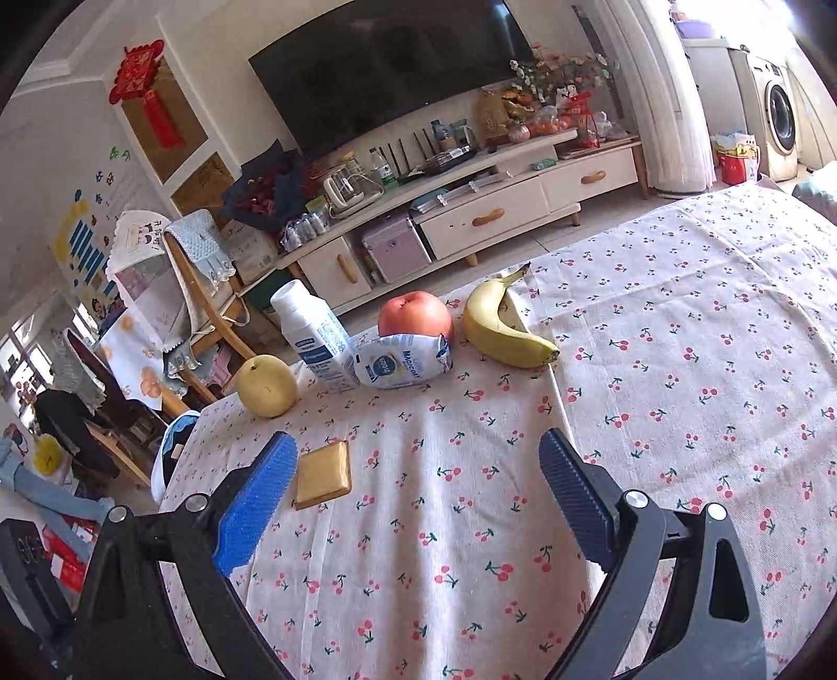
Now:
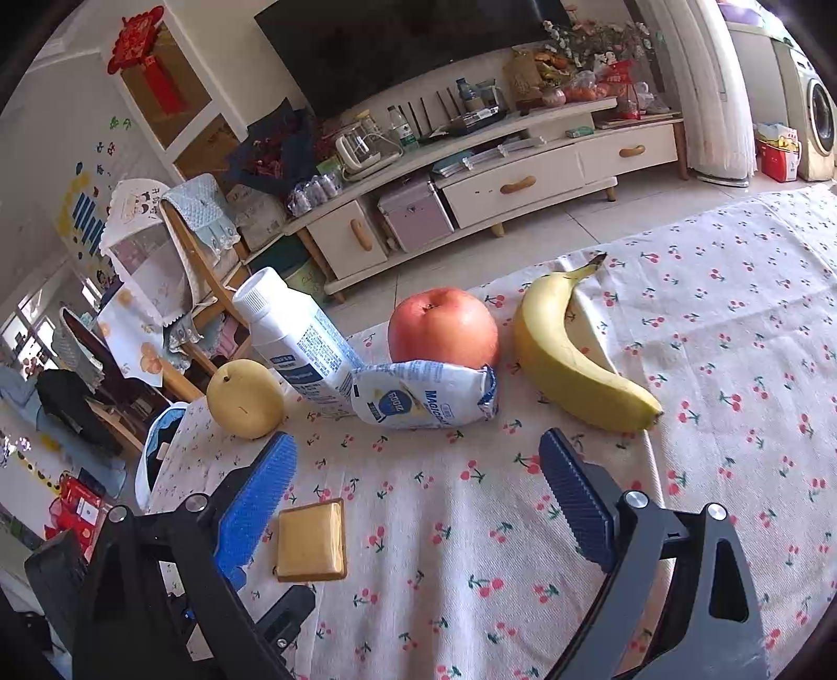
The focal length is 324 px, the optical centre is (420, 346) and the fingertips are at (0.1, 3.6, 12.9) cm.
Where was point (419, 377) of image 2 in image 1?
[399, 343]
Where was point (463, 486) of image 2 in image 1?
[431, 414]
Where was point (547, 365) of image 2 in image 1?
[482, 333]
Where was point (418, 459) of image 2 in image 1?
[400, 405]
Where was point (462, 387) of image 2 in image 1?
[426, 347]
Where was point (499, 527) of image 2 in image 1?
[456, 435]
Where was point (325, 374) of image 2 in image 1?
[334, 354]
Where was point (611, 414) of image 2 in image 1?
[524, 356]
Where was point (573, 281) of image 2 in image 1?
[506, 283]
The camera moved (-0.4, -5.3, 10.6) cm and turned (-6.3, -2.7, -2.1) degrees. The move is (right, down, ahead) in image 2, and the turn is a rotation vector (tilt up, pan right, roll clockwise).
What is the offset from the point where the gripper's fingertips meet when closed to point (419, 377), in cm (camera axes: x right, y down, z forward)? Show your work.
Same point in image 1: (399, 343)
Lens distortion: small
Without the rotation = (399, 343) rotated by (6.3, 2.7, 2.1) degrees = (415, 307)
Parallax in y = 307 - 377 = -70 px
Pixels from centre = 307 - 346 = -39 px
Depth = (focal length * move down - pixels from centre * move ahead) / parallax = (324 * (-5.3) - (-39) * 10.6) / (-70) = (-1717.2 - (-413.4)) / (-70) = -1303.8 / (-70) = 18.6 cm
Right of the camera = (x - centre x) * depth / focal length = (419 - 420) * 18.6 / 324 = -0.1 cm
Down from the camera = (y - centre y) * depth / focal length = (377 - 346) * 18.6 / 324 = 1.8 cm
From the fingertips = (right, down, depth) - fingertips = (-0.1, 1.8, 18.6) - (0.1, 3.6, 12.9) = (-0.2, -1.8, 5.7) cm
Between the fingers? no
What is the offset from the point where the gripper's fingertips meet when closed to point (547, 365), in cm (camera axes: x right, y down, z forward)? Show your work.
Same point in image 1: (482, 333)
Lens distortion: small
Without the rotation = (482, 333) rotated by (6.3, 2.7, 2.1) degrees = (500, 299)
Parallax in y = 299 - 365 = -66 px
Pixels from centre = 299 - 346 = -47 px
Depth = (focal length * move down - pixels from centre * move ahead) / parallax = (324 * (-5.3) - (-47) * 10.6) / (-66) = (-1717.2 - (-498.2)) / (-66) = -1219 / (-66) = 18.5 cm
Right of the camera ~ 7.7 cm
Down from the camera ~ 1.1 cm
From the fingertips = (right, down, depth) - fingertips = (7.7, 1.1, 18.5) - (0.1, 3.6, 12.9) = (7.6, -2.5, 5.6) cm
Between the fingers? no
